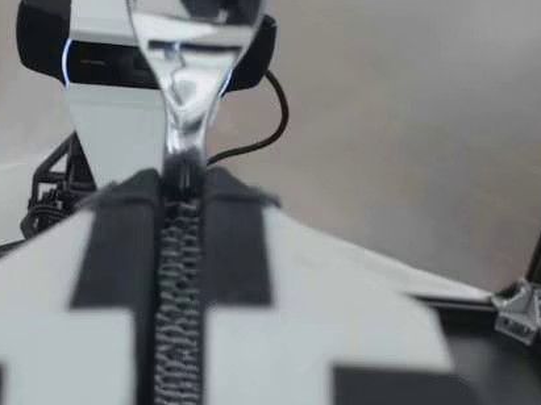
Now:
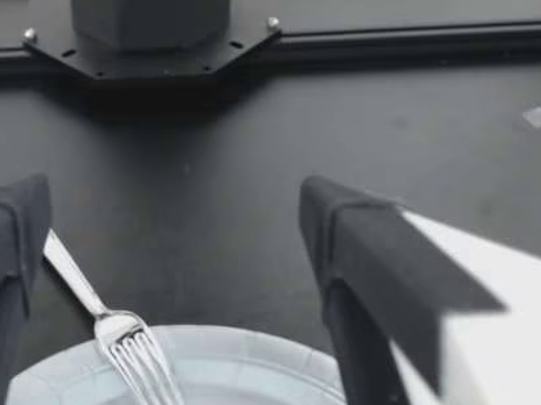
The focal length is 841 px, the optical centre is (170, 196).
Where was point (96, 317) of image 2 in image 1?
out of view
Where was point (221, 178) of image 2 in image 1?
out of view
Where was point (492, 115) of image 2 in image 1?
out of view
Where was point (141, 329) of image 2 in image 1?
out of view
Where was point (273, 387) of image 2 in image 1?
out of view
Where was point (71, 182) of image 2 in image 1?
out of view
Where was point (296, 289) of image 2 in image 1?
out of view
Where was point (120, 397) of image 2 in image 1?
out of view
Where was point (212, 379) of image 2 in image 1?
out of view
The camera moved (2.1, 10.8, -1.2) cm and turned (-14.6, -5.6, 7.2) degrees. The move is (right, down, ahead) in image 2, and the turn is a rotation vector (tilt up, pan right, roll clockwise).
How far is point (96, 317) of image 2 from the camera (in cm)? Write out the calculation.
Same point in image 1: out of view, so can't triangulate
Estimated depth ≈ 46.0 cm
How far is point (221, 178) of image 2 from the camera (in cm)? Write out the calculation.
Same point in image 1: out of view, so can't triangulate
Estimated depth ≈ 55.3 cm
